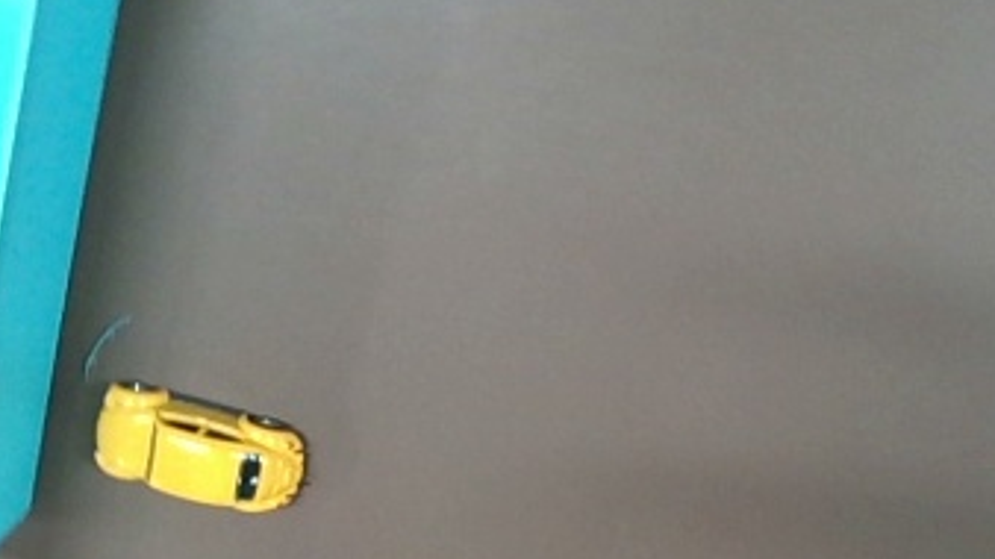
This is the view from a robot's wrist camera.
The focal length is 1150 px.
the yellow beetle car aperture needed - 5.1 centimeters.
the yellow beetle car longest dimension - 10.7 centimeters.
